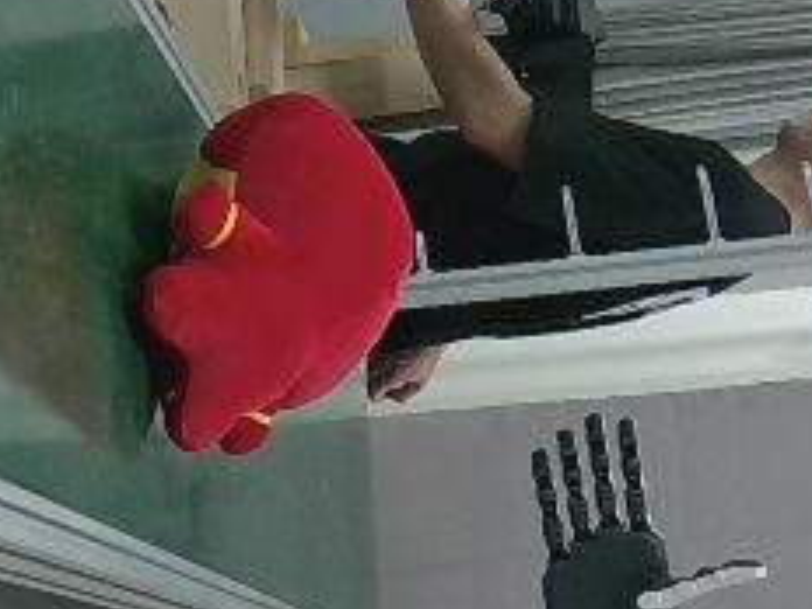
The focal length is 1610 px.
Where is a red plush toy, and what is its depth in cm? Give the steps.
Pixel: (285, 285)
Edges: (187, 449), (350, 124)
Apparent size = sqrt((350 - 187)^2 + (449 - 124)^2) = 364 px
Physical size ≈ 17.3 cm
Depth = focal length * physical size / apparent size = 1610 * 17.3 / 364 = 76.5 cm
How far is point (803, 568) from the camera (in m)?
1.69
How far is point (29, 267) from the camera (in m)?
0.56
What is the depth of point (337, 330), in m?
0.76
